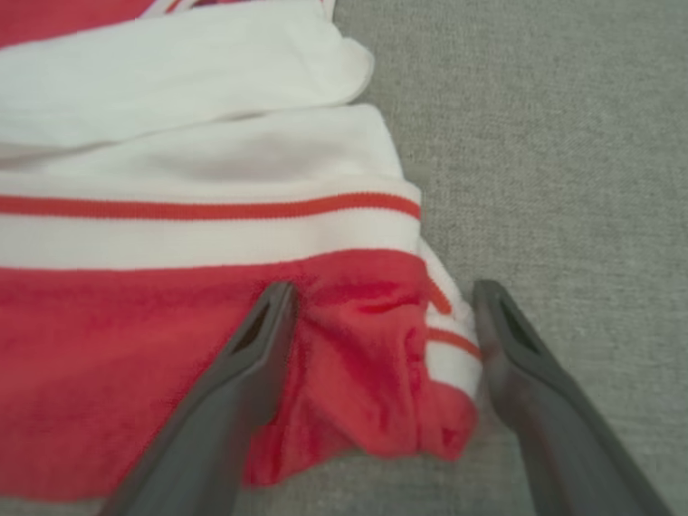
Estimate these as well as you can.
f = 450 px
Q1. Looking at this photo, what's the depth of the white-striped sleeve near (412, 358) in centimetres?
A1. 8.4 centimetres

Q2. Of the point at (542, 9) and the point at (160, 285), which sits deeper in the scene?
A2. the point at (542, 9)

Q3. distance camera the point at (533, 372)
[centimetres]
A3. 7.6 centimetres

